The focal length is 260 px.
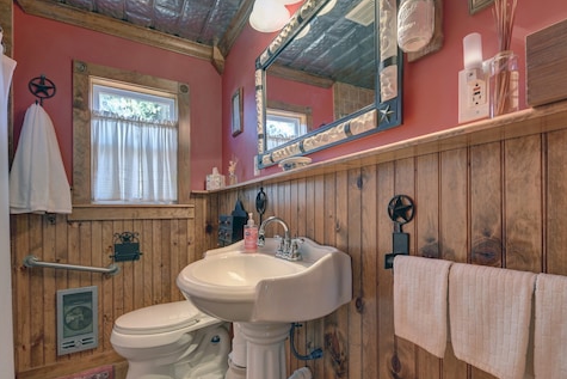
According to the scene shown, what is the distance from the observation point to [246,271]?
1166mm

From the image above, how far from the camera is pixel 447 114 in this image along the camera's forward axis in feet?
2.46

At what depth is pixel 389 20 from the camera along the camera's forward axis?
90 centimetres

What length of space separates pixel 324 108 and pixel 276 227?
61 centimetres

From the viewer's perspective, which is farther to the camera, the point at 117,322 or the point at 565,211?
the point at 117,322

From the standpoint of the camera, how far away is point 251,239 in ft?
4.13

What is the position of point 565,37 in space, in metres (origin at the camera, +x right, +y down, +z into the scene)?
(0.41, -0.22, 0.45)

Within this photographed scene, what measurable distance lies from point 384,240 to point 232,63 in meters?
1.82

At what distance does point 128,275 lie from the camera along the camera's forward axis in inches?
68.3

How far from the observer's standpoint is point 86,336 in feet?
5.11

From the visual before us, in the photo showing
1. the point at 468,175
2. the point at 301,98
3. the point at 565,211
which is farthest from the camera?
the point at 301,98

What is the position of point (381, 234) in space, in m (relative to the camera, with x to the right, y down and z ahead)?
(0.30, 0.15, 0.84)

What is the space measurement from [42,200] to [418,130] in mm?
1902

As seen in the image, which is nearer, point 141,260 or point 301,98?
point 301,98

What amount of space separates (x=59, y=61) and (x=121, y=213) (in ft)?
3.45

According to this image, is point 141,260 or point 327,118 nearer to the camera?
point 327,118

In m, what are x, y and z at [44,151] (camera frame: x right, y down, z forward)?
(-1.42, -0.22, 1.50)

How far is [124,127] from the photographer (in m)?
1.87

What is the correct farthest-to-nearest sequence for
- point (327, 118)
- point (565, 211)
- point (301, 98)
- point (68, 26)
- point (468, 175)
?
1. point (68, 26)
2. point (301, 98)
3. point (327, 118)
4. point (468, 175)
5. point (565, 211)

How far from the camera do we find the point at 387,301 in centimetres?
80

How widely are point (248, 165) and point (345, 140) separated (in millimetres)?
898

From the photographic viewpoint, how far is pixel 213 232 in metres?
2.11

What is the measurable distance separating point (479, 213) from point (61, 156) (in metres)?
2.15
